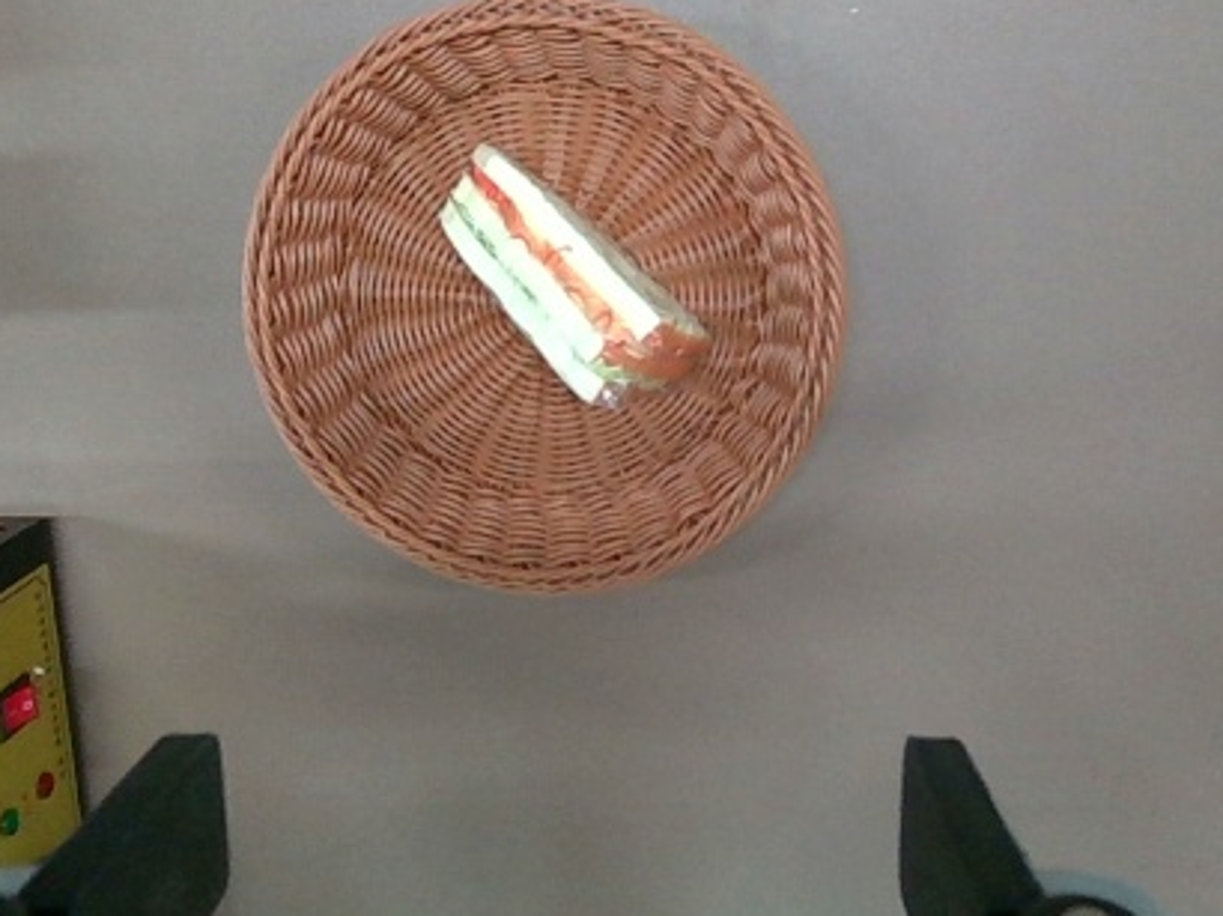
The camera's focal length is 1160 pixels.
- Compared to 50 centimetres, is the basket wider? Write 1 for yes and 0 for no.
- 0
